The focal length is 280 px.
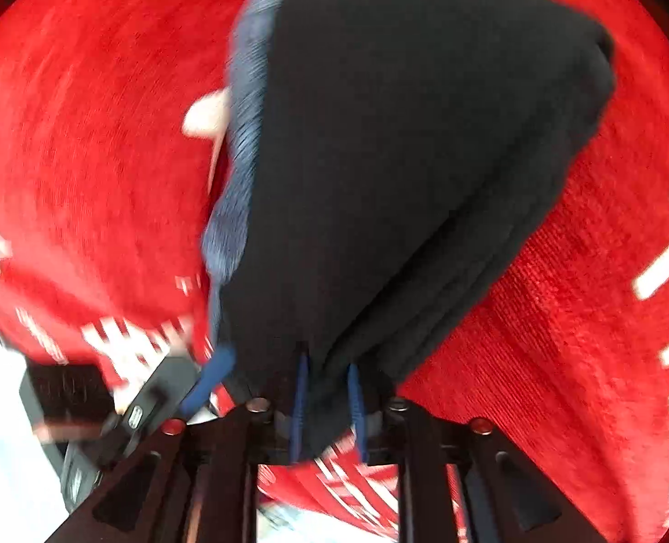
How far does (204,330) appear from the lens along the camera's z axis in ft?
1.722

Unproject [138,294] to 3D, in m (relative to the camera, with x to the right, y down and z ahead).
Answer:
(-0.309, 0.034, 0.362)

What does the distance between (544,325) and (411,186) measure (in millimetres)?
74

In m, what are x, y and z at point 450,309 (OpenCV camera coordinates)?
(0.046, 0.015, 0.103)

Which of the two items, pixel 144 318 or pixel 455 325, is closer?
pixel 455 325

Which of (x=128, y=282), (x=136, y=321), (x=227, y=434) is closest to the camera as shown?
(x=227, y=434)

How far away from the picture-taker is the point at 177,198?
25.5 centimetres

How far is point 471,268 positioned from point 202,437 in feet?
0.339

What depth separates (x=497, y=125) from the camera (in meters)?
0.071

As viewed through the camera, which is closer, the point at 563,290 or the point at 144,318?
the point at 563,290

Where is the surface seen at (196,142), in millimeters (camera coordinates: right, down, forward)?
(-128, -122, 219)

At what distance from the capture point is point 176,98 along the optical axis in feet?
0.570

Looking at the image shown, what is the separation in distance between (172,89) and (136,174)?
0.091 meters

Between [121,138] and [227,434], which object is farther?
[121,138]

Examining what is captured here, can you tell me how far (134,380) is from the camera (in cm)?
63.6

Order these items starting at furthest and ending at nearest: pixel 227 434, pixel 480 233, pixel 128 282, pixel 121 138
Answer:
1. pixel 128 282
2. pixel 121 138
3. pixel 480 233
4. pixel 227 434

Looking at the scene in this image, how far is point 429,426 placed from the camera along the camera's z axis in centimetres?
6.3

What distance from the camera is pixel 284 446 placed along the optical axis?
0.065 m

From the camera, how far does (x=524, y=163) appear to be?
0.232 ft

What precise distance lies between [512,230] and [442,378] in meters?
0.078

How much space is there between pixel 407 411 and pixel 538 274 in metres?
0.067

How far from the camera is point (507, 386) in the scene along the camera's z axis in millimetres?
97

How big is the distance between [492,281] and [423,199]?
40 millimetres
